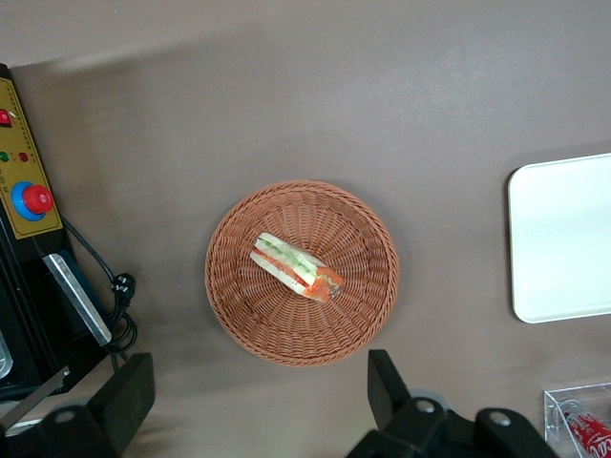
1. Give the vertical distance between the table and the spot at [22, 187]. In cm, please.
7.1 centimetres
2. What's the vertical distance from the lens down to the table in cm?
59.6 centimetres
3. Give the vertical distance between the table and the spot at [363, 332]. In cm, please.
4.8 centimetres
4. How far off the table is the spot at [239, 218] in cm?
4.4 centimetres
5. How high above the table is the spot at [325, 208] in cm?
1.5 centimetres
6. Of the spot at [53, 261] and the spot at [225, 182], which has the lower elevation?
the spot at [225, 182]
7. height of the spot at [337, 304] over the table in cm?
1.5 centimetres
